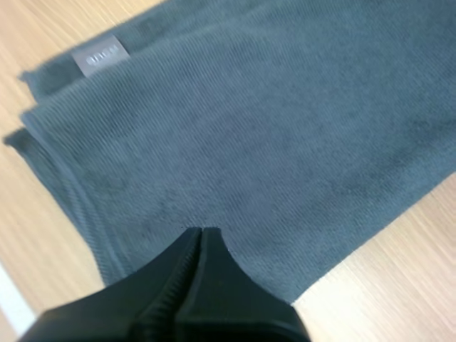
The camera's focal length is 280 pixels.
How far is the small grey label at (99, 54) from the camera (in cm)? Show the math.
Physical span ~ 3.3 cm
Edges: (77, 66), (121, 44)
Apparent span = sqrt((121 - 77)**2 + (66 - 44)**2) = 49 px
Distance = focal length * physical span / apparent span = 280 * 3.3 / 49 = 18.9 cm
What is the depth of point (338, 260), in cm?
17.3
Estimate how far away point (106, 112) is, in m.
0.166
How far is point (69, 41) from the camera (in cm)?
19.3
